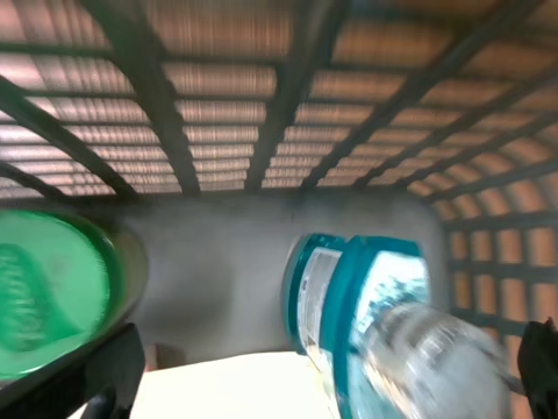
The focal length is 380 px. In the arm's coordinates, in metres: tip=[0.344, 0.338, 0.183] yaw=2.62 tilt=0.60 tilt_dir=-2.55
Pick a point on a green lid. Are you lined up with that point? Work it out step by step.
Green lid: at (34, 263)
Spot straight below the gripper: (259, 277)
Error right in the image ≈ -0.098 m
Error up in the image ≈ 0.015 m
Image right, in the arm's axes = (cos(yaw), sin(yaw)) = (cos(2.62), sin(2.62)) = (-0.867, 0.498)
Image up, in the arm's axes = (-sin(yaw), cos(yaw)) = (-0.498, -0.867)
Move = error right × image right + error up × image up = -0.098 × (-0.867, 0.498) + 0.015 × (-0.498, -0.867) = (0.077, -0.062) m
New position = tip + move = (0.344, 0.338) + (0.077, -0.062) = (0.421, 0.276) m
Length of the move = √(0.077² + (-0.062)²) = 0.099 m
Lined up (within 0.02 m)? 0.099 ≥ 0.02, so no
